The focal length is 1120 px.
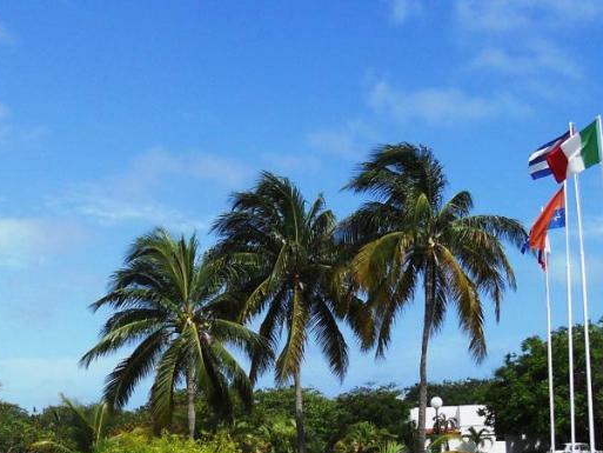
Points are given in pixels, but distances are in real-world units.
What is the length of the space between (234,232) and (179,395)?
6036 millimetres

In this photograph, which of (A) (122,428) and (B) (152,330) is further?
(A) (122,428)

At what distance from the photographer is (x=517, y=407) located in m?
64.5

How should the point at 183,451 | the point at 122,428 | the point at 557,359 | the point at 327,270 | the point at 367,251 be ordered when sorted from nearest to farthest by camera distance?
1. the point at 183,451
2. the point at 367,251
3. the point at 327,270
4. the point at 122,428
5. the point at 557,359

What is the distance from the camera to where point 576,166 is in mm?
25753

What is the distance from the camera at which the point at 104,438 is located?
3814cm

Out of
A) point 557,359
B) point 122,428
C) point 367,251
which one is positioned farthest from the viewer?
point 557,359

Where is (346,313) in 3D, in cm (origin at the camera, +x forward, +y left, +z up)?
(3625, -145, -279)

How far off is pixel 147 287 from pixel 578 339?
3155 centimetres

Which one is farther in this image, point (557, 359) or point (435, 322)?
point (557, 359)

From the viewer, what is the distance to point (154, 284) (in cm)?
3840

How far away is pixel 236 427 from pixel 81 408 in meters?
13.3

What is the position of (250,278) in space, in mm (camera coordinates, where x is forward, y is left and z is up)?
(37494, 1654, -1709)

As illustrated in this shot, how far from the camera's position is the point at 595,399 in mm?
58730

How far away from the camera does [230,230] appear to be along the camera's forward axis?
1469 inches

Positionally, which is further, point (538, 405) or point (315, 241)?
point (538, 405)

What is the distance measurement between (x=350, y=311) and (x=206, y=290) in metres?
5.39

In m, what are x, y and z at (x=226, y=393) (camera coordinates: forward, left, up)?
(39.06, 2.55, -5.70)

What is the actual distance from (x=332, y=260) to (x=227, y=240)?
12.3 ft

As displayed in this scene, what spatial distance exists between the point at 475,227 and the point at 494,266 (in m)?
1.53

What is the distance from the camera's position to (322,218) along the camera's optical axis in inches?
1443

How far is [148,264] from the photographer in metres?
38.3

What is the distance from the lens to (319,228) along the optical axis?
36.6 meters
